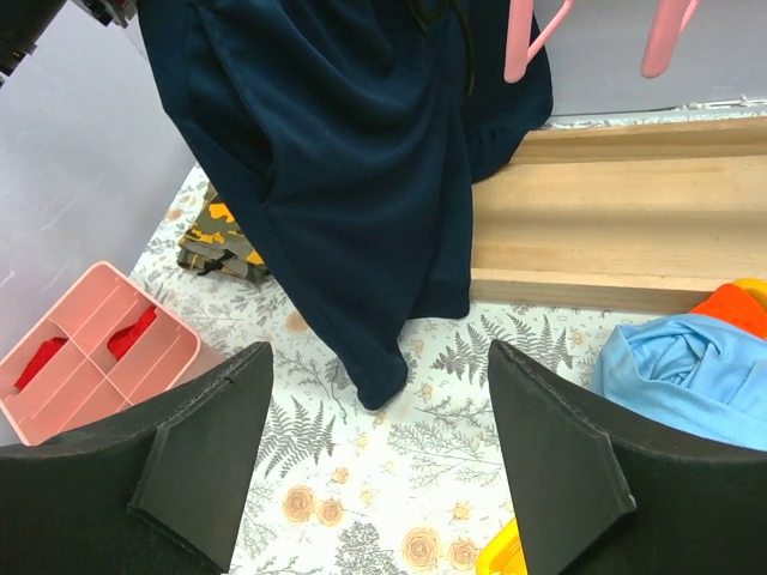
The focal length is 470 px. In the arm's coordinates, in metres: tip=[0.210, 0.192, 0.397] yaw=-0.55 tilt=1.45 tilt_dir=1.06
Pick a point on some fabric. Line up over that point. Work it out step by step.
Fabric: at (690, 371)
Spot straight below the gripper: (513, 515)
Gap right in the image ≈ 0.161 m
Gap up in the image ≈ 0.085 m
Image right, in the arm's axes = (cos(yaw), sin(yaw)) = (cos(-0.55), sin(-0.55)) = (0.853, -0.523)
Image up, in the arm's axes = (-sin(yaw), cos(yaw)) = (0.523, 0.853)
Move = gap right · image right + gap up · image up = 0.161 · (0.853, -0.523) + 0.085 · (0.523, 0.853) = (0.182, -0.012) m
New position = tip + move = (0.210, 0.192) + (0.182, -0.012) = (0.392, 0.180) m
Distance to move = √(0.182² + (-0.012)²) = 0.182 m
Lined up before moving (within 0.02 m)? 0.182 ≥ 0.02, so no
